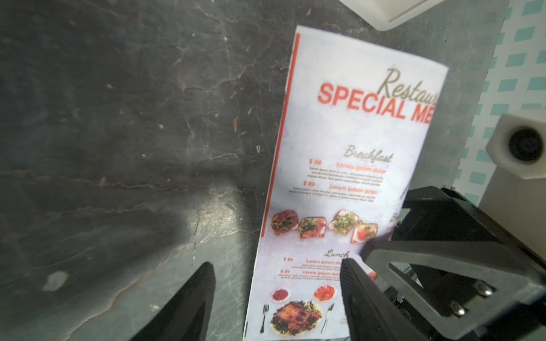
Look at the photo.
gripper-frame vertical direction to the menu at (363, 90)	up
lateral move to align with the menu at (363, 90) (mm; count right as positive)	46
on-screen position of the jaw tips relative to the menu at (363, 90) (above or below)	below
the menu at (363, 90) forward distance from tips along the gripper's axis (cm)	5
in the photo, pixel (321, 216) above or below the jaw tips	above
